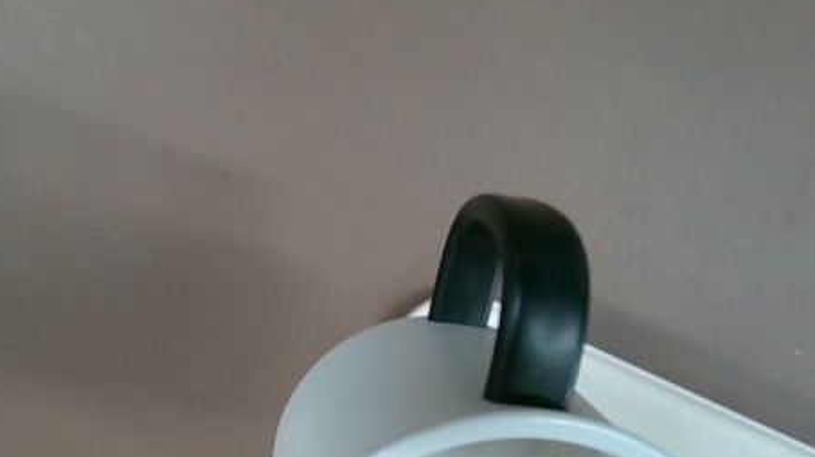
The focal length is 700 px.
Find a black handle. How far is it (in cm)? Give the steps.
Pixel: (519, 240)
Edge pixels: (492, 399), (532, 200)
Span in pixels = sqrt((532 - 492)**2 + (399 - 200)**2) = 203 px
Real span ~ 3.7 cm
Depth = focal length * real span / span in pixels = 700 * 3.7 / 203 = 12.8 cm
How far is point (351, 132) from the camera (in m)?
0.327
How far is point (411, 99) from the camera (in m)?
0.324
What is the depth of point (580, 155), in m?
0.330
